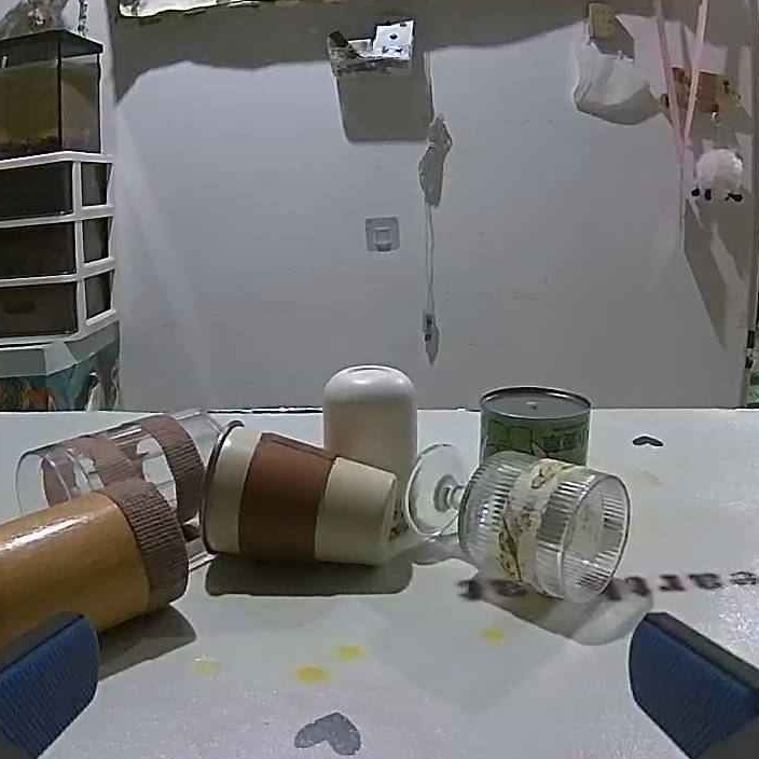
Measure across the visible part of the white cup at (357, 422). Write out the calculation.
True size ≈ 5.9 cm
Opposite edges: (323, 424), (416, 421)
Apparent size = √((416 - 323)² + (424 - 421)²) = 93 px
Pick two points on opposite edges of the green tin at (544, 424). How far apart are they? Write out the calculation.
True size ≈ 7.0 cm
Opposite edges: (480, 422), (589, 426)
Apparent size = √((589 - 480)² + (426 - 422)²) = 109 px
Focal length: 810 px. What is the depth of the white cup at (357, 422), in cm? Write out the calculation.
Distance = focal length × true size / apparent size = 810 × 5.9 / 93 = 51.4 cm
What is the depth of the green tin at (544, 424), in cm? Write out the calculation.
Distance = focal length × true size / apparent size = 810 × 7.0 / 109 = 52.0 cm
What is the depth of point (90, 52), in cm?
118.4
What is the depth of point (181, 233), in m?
1.331
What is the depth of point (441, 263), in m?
1.329
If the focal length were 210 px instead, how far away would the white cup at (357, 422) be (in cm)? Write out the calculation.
Distance = focal length × true size / apparent size = 210 × 5.9 / 93 = 13.3 cm
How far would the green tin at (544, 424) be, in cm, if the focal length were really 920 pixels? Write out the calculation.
Distance = focal length × true size / apparent size = 920 × 7.0 / 109 = 59.1 cm
